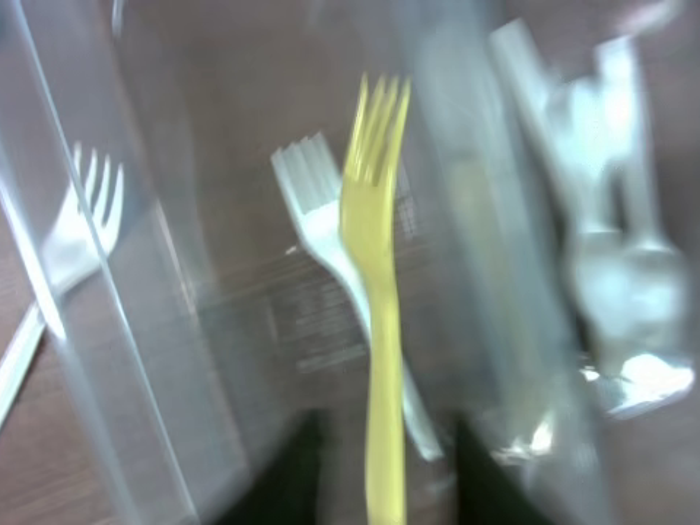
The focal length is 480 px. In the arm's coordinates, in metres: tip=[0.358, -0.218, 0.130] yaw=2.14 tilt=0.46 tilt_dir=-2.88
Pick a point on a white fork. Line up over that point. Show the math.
White fork: at (66, 250)
Going straight down, the gripper lands at: (345, 325)
Error right in the picture ≈ -0.126 m
Error up in the picture ≈ 0.035 m
Picture right, in the arm's axes = (cos(yaw), sin(yaw)) = (cos(2.14), sin(2.14)) = (-0.539, 0.842)
Picture up, in the arm's axes = (-sin(yaw), cos(yaw)) = (-0.842, -0.539)
Move = error right × picture right + error up × picture up = -0.126 × (-0.539, 0.842) + 0.035 × (-0.842, -0.539) = (0.038, -0.125) m
Target = tip + move = (0.358, -0.218) + (0.038, -0.125) = (0.396, -0.343) m
Distance to move = √(0.038² + (-0.125)²) = 0.131 m
Already lined up (within 0.02 m)? 0.131 ≥ 0.02, so no
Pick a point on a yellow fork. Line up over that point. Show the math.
Yellow fork: at (371, 146)
Going straight down, the gripper lands at: (345, 325)
Error right in the picture ≈ 0.011 m
Error up in the picture ≈ 0.086 m
Picture right, in the arm's axes = (cos(yaw), sin(yaw)) = (cos(2.14), sin(2.14)) = (-0.539, 0.842)
Picture up, in the arm's axes = (-sin(yaw), cos(yaw)) = (-0.842, -0.539)
Move = error right × picture right + error up × picture up = 0.011 × (-0.539, 0.842) + 0.086 × (-0.842, -0.539) = (-0.078, -0.037) m
Target = tip + move = (0.358, -0.218) + (-0.078, -0.037) = (0.280, -0.255) m
Distance to move = √((-0.078)² + (-0.037)²) = 0.086 m
Already lined up (within 0.02 m)? 0.086 ≥ 0.02, so no
